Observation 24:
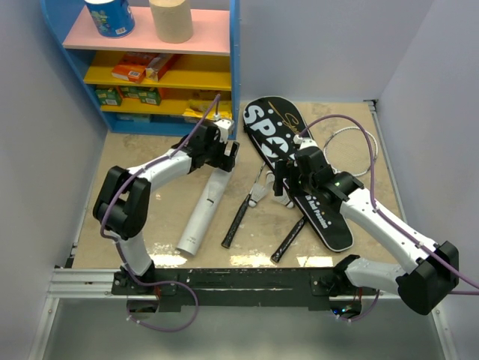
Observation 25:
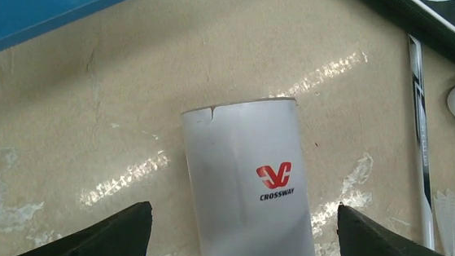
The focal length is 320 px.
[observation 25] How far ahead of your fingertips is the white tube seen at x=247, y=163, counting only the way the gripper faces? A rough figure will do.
About 19mm.
